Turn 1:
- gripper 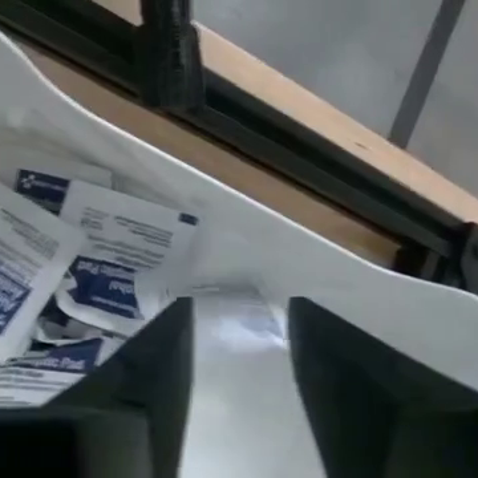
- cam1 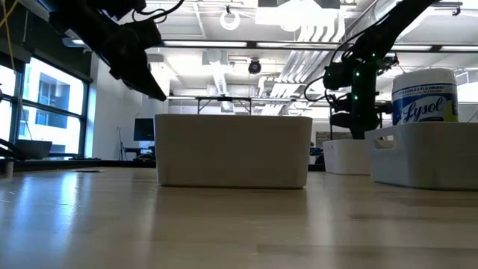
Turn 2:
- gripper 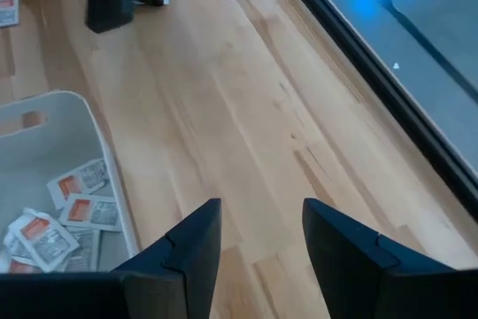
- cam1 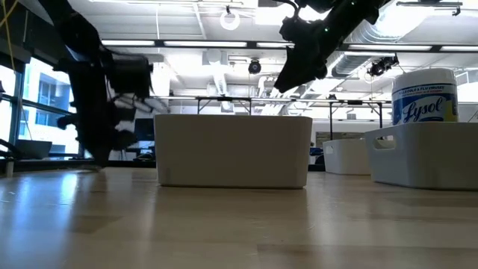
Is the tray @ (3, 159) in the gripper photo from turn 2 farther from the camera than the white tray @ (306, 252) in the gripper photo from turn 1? yes
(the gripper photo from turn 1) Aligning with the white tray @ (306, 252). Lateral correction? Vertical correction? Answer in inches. 0.9 right, 0.0 up
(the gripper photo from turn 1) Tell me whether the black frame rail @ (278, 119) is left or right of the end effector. right
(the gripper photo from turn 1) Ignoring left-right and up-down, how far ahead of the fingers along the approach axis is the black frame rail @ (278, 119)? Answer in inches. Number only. 3.1
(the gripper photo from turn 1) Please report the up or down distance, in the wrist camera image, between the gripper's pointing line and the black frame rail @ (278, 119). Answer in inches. 1.6 up
